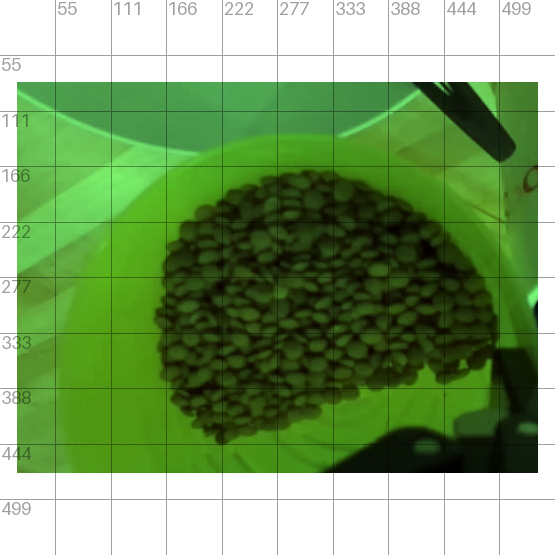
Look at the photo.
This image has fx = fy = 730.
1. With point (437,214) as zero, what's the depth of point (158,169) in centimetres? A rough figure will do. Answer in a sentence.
The camera's distance to point (158,169) is greater than its distance to point (437,214) by 20 centimeters.
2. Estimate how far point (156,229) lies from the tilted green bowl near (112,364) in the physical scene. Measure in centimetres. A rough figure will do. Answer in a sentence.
In the real scene, the tilted green bowl near (112,364) and point (156,229) are separated by 4 centimeters, point to point.
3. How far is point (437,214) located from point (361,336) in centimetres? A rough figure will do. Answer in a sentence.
The distance of point (437,214) from point (361,336) is about 4 centimeters.
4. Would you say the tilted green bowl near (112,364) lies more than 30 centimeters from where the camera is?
No.
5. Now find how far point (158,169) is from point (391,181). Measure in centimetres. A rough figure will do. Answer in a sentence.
A string stretched from point (391,181) to point (158,169) would measure 21 centimeters.
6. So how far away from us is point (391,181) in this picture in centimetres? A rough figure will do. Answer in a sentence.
Point (391,181) is at a depth of 18 centimeters.
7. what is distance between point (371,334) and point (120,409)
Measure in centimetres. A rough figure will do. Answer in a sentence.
The segment joining point (371,334) and point (120,409) has a length of 7 centimeters.
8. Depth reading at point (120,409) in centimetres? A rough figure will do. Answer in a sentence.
As far as I can tell, point (120,409) is 20 centimeters from the camera.
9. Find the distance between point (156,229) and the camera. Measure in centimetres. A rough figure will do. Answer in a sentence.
Looking through the camera, point (156,229) is about 20 centimeters away.
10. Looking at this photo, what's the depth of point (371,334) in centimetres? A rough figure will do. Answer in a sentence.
Point (371,334) lies at roughly 19 centimeters from the camera.
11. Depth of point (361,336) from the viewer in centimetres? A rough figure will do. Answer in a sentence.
Point (361,336) has a depth from the camera of 19 centimeters.
